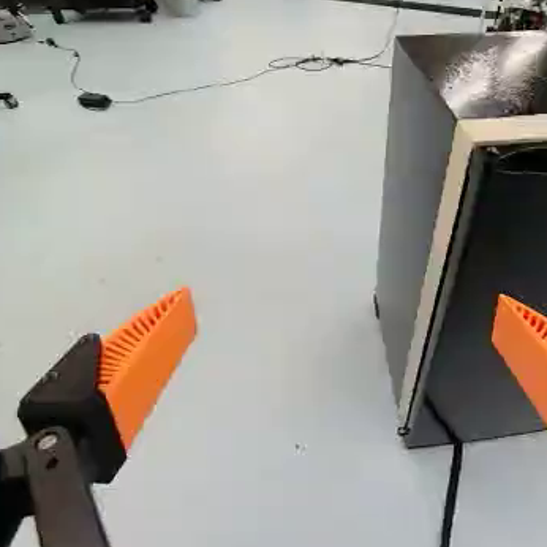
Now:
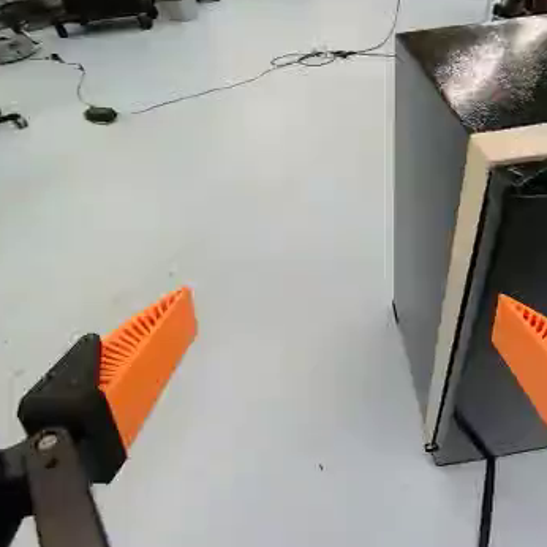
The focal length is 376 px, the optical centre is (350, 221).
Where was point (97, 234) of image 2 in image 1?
[84, 216]
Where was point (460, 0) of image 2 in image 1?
[455, 21]
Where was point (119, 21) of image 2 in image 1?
[118, 12]
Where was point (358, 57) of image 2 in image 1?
[354, 66]
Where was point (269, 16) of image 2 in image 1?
[269, 20]
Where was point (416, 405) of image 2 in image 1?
[390, 392]
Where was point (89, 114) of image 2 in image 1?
[82, 99]
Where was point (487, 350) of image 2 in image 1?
[464, 325]
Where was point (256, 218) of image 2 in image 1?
[246, 211]
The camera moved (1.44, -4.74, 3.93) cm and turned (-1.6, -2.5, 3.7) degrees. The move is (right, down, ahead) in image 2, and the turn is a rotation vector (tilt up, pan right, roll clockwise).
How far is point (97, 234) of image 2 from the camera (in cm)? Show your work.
In image 1: (84, 216)
Lens distortion: small
Corrected for the turn = (84, 216) rotated by (1.6, 2.5, -3.7) degrees = (108, 222)
Parallax in y = 222 − 234 = -12 px
Pixels from centre = 222 − 221 = 1 px
Depth = (focal length × move down − pixels from centre × move ahead) / parallax = (376 × (-4.74) − 1 × 3.93) / (-12) = (-1782.24 − 3.93) / (-12) = -1786.17 / (-12) = 148.8 cm
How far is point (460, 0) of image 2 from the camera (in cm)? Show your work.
In image 1: (455, 21)
Lens distortion: small
Corrected for the turn = (455, 21) rotated by (1.6, 2.5, -3.7) degrees = (461, -2)
Parallax in y = -2 − 0 = -2 px, too small to triangulate
Estimated depth ≈ 361.7 cm
